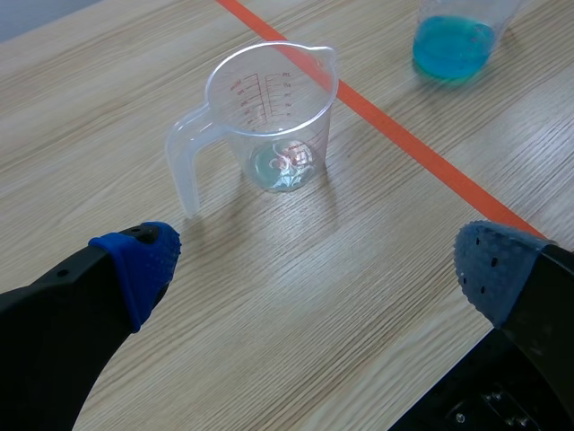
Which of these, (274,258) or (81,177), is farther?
(81,177)

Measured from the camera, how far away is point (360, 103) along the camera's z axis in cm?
34.6

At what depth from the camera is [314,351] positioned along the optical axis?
0.239 meters

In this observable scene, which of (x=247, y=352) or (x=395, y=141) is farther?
(x=395, y=141)

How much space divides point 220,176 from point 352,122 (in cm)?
13.4

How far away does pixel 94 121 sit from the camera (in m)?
0.359

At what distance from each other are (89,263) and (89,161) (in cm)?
30.3

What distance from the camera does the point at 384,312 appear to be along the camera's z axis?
248mm

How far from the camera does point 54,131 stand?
0.356 metres

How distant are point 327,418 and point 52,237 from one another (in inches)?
10.30

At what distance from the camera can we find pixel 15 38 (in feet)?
1.449

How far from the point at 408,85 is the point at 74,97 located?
0.355 m

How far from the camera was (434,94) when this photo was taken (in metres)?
0.345

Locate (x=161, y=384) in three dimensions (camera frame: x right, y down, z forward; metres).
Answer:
(-0.086, 0.109, 0.235)

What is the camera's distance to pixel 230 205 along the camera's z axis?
0.299m

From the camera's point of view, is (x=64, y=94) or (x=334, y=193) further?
(x=64, y=94)

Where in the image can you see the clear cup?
(273, 118)

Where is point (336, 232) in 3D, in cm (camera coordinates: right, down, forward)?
(3.7, 0.7, 28.0)
